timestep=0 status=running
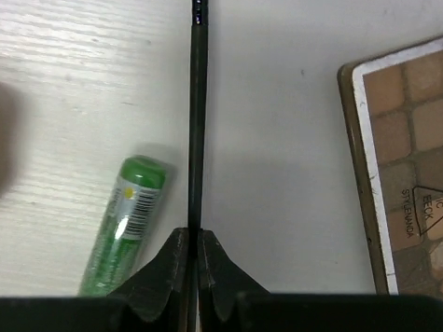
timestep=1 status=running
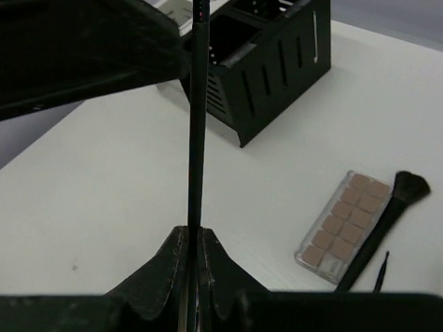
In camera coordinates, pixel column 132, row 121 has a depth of 60.7 centimetres.
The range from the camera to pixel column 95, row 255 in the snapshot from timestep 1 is 46.5 centimetres.
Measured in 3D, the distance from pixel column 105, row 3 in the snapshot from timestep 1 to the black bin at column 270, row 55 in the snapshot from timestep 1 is 39.3 centimetres.
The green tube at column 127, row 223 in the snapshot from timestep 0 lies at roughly 13.3 centimetres from the camera.
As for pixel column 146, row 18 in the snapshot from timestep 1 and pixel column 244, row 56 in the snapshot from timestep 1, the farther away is pixel column 244, row 56 in the snapshot from timestep 1.
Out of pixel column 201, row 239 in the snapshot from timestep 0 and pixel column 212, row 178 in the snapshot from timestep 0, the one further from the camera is pixel column 212, row 178 in the snapshot from timestep 0.
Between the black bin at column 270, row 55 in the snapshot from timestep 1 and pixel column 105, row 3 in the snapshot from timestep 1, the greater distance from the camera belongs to the black bin at column 270, row 55 in the snapshot from timestep 1.
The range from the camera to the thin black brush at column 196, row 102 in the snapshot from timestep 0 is 14.0 centimetres.
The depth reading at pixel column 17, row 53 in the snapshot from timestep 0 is 12.9 centimetres.
